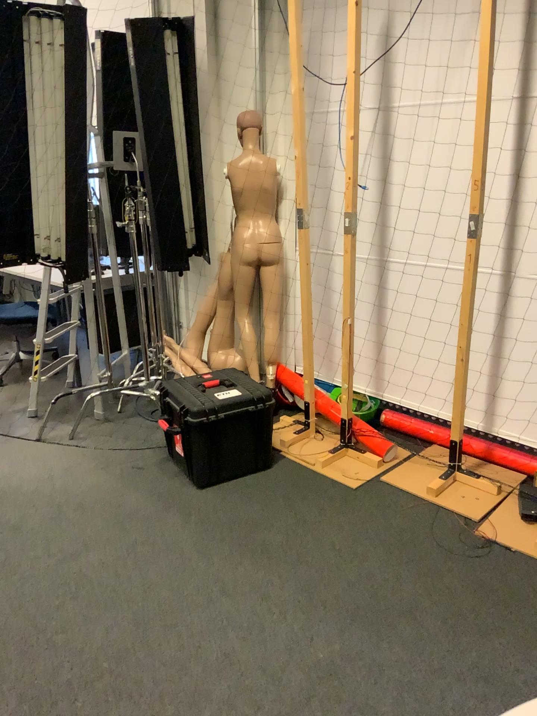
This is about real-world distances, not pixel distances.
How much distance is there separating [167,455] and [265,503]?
0.67 meters

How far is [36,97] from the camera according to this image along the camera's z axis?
3.02 meters

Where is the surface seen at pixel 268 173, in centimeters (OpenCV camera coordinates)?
(1, -97, 327)

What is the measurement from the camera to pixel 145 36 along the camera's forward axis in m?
3.01

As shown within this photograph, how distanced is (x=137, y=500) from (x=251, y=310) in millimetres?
1338

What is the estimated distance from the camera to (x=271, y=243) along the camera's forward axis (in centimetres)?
339

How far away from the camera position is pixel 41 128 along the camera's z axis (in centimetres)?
306

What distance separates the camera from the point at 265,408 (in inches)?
115

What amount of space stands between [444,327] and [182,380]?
1.37 meters

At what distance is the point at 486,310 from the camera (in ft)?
9.34

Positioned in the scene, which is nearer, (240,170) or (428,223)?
(428,223)

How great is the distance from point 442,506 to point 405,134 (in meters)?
1.79

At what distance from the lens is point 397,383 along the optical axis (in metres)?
3.29

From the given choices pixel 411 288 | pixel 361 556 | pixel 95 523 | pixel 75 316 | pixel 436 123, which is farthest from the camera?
pixel 75 316

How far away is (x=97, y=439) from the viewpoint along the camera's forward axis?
336 centimetres

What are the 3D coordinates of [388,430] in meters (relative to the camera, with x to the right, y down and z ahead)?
(0.66, 0.44, 3.24)

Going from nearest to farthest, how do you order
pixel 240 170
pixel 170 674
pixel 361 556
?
pixel 170 674, pixel 361 556, pixel 240 170

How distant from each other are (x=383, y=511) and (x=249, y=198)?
1825 mm

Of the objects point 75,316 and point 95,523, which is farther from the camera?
point 75,316

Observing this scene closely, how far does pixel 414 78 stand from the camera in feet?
9.32

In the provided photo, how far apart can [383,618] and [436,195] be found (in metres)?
1.92

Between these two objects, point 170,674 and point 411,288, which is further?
point 411,288

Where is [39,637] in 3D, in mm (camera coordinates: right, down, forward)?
(-751, 947, 1958)
